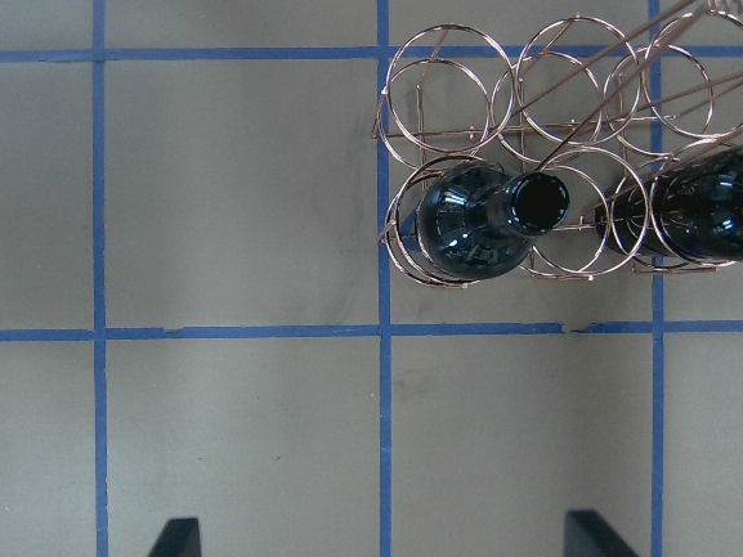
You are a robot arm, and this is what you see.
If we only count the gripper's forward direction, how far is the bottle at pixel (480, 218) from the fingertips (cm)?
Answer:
Roughly 16.5 cm ahead of the tips.
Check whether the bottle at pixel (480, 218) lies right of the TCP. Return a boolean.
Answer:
true
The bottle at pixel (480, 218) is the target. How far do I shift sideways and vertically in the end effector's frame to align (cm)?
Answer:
It's 6.5 cm to the right and 9.2 cm up.
